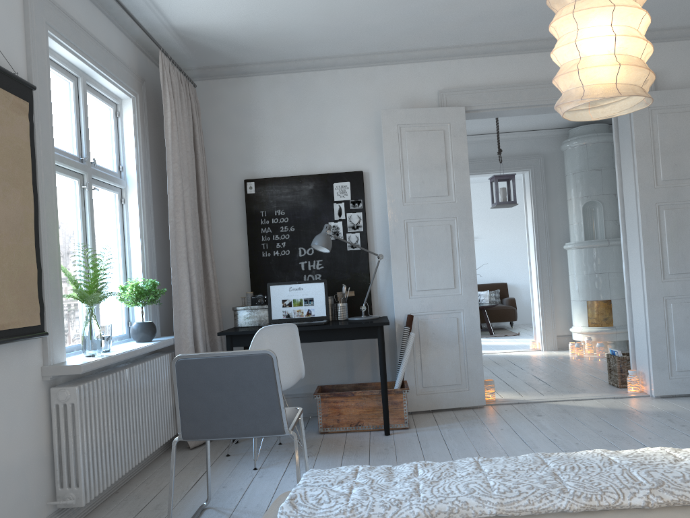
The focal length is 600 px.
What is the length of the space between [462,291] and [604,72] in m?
2.75

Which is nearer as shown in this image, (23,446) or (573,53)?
(573,53)

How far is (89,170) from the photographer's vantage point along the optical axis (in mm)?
3443

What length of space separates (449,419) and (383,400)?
0.63 meters

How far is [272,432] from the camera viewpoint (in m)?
2.44

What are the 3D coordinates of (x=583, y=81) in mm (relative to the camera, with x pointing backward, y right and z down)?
(-2044, 817, -643)

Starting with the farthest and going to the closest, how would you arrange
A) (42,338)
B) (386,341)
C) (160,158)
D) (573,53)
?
(386,341)
(160,158)
(42,338)
(573,53)

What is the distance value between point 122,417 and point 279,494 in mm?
937

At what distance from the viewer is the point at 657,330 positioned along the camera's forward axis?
4.56 metres

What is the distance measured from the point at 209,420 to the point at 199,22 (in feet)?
9.02

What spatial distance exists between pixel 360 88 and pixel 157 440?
9.90 ft

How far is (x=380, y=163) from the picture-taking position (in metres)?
4.76

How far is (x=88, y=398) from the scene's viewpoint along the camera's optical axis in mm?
2801

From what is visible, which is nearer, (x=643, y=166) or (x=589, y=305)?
(x=643, y=166)

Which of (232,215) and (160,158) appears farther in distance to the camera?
(232,215)

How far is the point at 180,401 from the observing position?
242 cm

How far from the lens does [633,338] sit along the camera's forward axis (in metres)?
4.91

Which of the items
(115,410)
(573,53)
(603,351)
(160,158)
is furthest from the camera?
(603,351)

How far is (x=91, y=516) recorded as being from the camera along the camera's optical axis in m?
2.86

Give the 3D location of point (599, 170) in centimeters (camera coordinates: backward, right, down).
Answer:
(-710, 302, -118)

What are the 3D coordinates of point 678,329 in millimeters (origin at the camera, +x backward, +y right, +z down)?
(-4548, 2536, 452)

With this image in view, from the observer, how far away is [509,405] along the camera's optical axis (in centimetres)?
467

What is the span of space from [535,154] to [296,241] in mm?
4306
